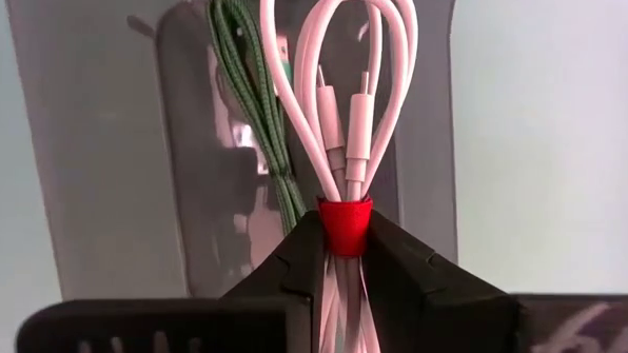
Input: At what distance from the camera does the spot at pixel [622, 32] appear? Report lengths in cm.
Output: The camera sees the spot at pixel [622, 32] at a depth of 17.4 centimeters.
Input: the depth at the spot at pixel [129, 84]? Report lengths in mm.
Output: The spot at pixel [129, 84] sits 170 millimeters from the camera.
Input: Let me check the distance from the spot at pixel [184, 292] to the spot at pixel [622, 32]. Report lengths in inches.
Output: As the crow flies, the spot at pixel [184, 292] to the spot at pixel [622, 32] is 10.4 inches.
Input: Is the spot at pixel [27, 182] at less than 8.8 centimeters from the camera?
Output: No
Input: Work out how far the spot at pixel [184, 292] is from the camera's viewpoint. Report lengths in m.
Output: The spot at pixel [184, 292] appears at a camera distance of 0.180 meters.
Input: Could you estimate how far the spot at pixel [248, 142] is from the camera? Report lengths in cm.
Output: The camera sees the spot at pixel [248, 142] at a depth of 17.7 centimeters.
